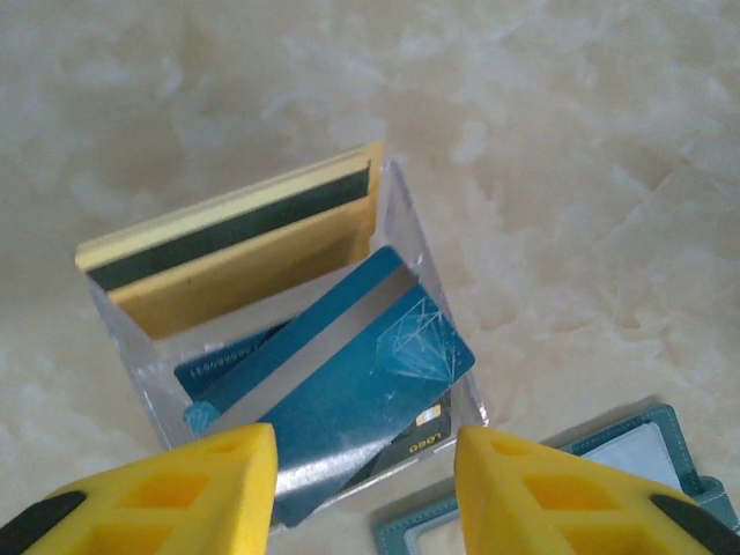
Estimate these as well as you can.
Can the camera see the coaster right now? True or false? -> false
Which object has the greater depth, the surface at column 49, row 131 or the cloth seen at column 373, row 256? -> No cloth in view, so I can't say.
